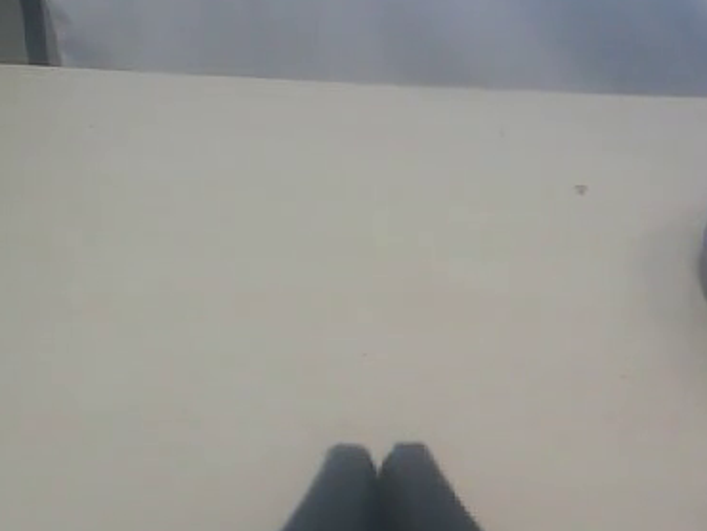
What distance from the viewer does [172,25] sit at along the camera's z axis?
35.75 inches

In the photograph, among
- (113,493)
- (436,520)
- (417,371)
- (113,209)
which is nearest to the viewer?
(436,520)

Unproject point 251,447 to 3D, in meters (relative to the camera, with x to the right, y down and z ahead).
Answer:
(-0.038, 0.069, 0.354)

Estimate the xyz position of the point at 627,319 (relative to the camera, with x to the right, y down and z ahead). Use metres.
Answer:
(0.132, 0.026, 0.448)

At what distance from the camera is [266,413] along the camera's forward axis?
1.217ft

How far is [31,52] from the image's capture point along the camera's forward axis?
0.922 metres

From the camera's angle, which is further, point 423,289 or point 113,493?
point 423,289

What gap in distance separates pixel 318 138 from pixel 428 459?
273mm

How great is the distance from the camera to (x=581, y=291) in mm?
465

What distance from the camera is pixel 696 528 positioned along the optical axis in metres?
0.343

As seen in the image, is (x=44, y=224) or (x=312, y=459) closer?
(x=312, y=459)

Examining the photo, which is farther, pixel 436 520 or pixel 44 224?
pixel 44 224

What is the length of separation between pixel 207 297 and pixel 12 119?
20.8cm

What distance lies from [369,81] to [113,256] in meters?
0.540

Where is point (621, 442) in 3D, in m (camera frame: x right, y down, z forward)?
(0.109, 0.072, 0.377)

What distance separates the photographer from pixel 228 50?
923mm

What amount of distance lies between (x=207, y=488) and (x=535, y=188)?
0.971 feet

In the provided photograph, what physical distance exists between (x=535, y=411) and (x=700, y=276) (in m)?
0.158

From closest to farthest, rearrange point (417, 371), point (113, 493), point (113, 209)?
point (113, 493)
point (417, 371)
point (113, 209)

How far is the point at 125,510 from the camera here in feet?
1.068

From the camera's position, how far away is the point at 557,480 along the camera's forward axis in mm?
356

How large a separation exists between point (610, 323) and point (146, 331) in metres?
0.215

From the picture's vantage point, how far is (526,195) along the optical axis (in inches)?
21.43
